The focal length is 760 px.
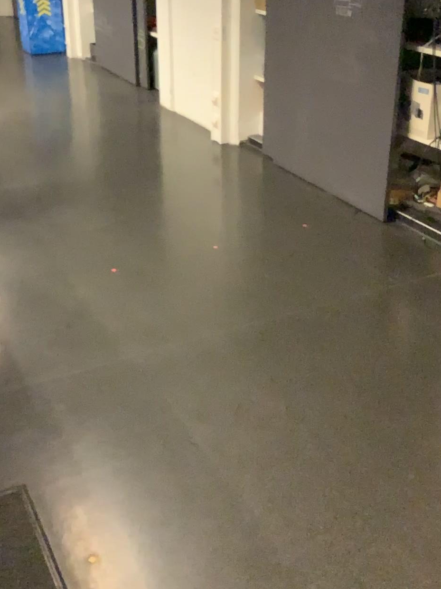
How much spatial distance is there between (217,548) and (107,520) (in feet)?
0.96

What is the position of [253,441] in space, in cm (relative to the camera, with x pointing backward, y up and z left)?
(-228, -43, -9)

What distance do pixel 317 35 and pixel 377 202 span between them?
92cm

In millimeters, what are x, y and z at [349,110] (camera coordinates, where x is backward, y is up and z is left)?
(-3708, 905, -635)

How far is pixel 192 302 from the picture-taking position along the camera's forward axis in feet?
9.92

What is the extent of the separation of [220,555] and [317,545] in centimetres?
24

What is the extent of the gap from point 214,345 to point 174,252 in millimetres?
786

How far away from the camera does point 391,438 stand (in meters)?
2.29

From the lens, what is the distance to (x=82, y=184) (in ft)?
13.7

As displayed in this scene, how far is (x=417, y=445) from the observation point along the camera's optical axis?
7.42 ft

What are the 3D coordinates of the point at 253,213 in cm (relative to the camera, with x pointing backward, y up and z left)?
(-381, 41, -16)

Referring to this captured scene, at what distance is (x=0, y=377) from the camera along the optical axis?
256 cm

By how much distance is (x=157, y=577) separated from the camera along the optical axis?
1845mm

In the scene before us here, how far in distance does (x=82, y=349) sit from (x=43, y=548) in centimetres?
91

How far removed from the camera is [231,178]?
428 cm

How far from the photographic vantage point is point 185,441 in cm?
228

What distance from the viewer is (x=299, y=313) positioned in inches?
116

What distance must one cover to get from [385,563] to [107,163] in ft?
10.3
